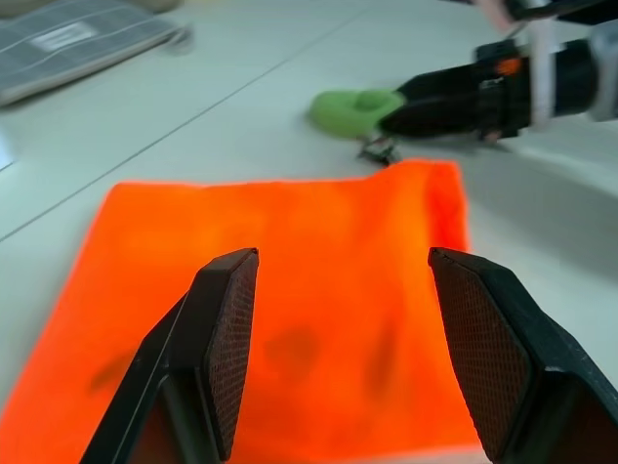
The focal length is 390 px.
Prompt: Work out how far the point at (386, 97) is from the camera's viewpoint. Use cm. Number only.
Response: 30.3

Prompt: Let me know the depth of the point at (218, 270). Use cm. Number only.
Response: 8.0

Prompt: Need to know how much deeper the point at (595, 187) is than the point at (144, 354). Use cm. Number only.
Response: 19.3

